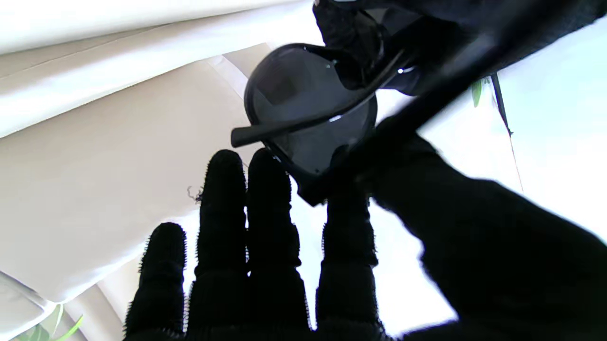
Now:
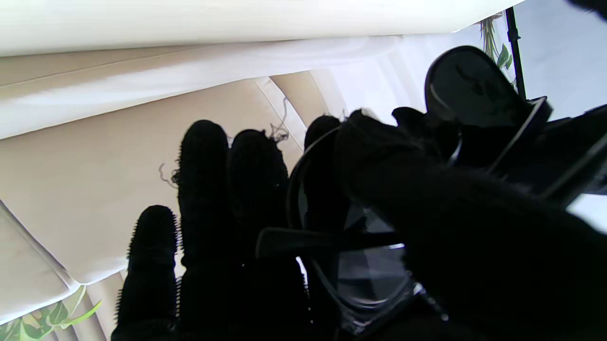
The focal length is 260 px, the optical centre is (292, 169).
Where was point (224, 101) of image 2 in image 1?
[176, 88]
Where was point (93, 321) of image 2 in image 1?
[79, 337]
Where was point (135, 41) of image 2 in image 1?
[61, 34]
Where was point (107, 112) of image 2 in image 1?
[46, 119]
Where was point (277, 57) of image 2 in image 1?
[228, 32]
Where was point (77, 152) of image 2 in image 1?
[21, 167]
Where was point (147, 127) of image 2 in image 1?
[96, 128]
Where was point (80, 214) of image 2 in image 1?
[39, 233]
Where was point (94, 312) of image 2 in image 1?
[77, 328]
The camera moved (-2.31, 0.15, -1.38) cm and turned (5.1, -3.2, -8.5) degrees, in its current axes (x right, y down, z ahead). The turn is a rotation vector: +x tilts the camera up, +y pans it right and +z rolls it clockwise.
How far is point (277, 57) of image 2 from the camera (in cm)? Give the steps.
Same point in image 1: (228, 32)
Lens distortion: small
Without the rotation = (228, 32) rotated by (-5.1, 3.2, 8.5) degrees = (264, 55)
Shift in x = 264 - 277 = -13 px
Pixels from centre = 264 - 292 = -28 px
Depth = (focal length * move right - pixels from centre * move ahead) / shift = (260 * (-2.31) - (-28) * (-1.38)) / (-13) = (-600.6 - 38.64) / (-13) = -639.24 / (-13) = 49.2 cm
